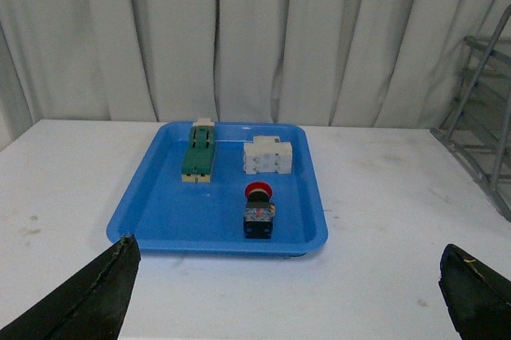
**Question:** In the real world, how wide is the green block @ (200, 152)? I need it in m.
**Answer:** Looks like 0.046 m.

**Question:** Of the two, the blue tray and the green block @ (200, 152), which one is farther back?
**Answer:** It's the green block.

**Question:** To pick up the white block @ (268, 157), how wide is it across? I need it in m.
**Answer:** Maybe 0.073 m.

